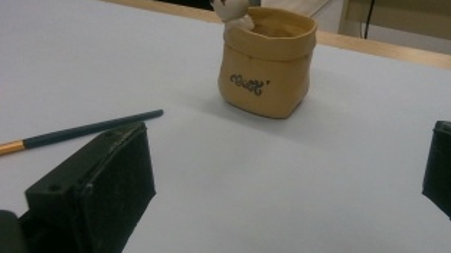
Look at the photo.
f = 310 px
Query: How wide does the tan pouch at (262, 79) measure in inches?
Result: 2.9in
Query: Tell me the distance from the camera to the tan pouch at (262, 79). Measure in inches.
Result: 10.3in
